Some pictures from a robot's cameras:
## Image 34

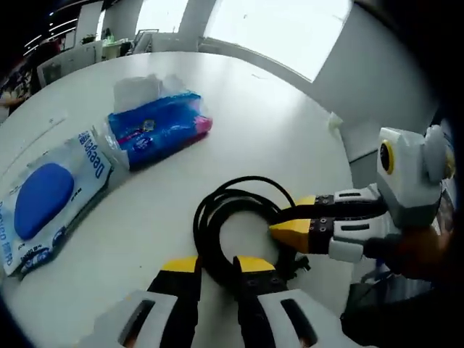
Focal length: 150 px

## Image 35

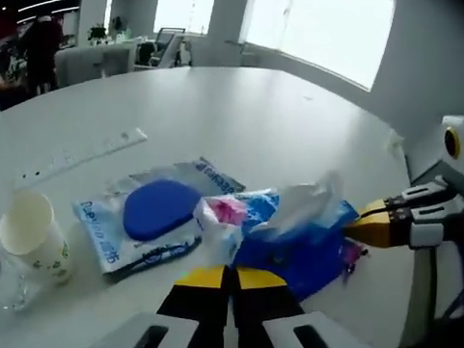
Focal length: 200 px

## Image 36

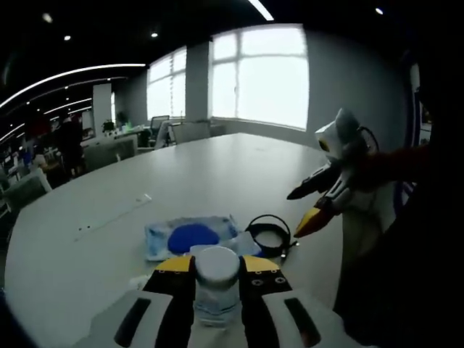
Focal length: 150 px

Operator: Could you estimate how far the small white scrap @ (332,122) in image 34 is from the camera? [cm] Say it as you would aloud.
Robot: Fifty-two centimetres
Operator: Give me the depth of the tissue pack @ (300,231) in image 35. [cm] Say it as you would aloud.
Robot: Twelve centimetres
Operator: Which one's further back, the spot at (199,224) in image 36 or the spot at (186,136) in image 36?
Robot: The spot at (186,136) in image 36
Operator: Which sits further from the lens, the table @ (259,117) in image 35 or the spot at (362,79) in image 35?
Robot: The spot at (362,79) in image 35
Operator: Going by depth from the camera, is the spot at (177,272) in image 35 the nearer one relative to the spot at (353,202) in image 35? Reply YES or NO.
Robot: YES
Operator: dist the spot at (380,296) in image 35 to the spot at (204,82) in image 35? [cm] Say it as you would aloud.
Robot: Eighty-one centimetres
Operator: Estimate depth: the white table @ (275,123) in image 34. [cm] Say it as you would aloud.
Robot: Thirty-one centimetres
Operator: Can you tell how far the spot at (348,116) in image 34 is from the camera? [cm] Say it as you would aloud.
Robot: One hundred twenty-five centimetres
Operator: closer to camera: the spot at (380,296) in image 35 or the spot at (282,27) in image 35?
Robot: The spot at (380,296) in image 35
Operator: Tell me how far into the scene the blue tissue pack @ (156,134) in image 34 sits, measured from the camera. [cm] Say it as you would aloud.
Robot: Sixteen centimetres
